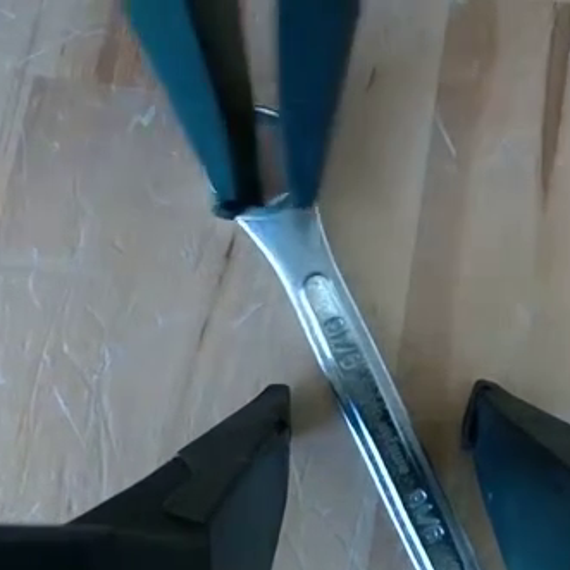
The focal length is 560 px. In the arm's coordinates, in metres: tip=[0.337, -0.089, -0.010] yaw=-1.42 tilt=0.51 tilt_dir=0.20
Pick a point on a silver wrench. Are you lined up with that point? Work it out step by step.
Silver wrench: at (360, 388)
Spot straight below the gripper: (389, 411)
Gap right in the picture ≈ -0.005 m
Gap up in the picture ≈ 0.004 m
Picture right, in the arm's axes = (cos(yaw), sin(yaw)) = (cos(-1.42), sin(-1.42)) = (0.150, -0.989)
Picture up, in the arm's axes = (-sin(yaw), cos(yaw)) = (0.989, 0.150)
Move = gap right × picture right + gap up × picture up = -0.005 × (0.150, -0.989) + 0.004 × (0.989, 0.150) = (0.003, 0.006) m
New position = tip + move = (0.337, -0.089) + (0.003, 0.006) = (0.340, -0.083) m
Distance to move = √(0.003² + 0.006²) = 0.007 m
Lined up (within 0.02 m)? 0.007 < 0.02, so yes
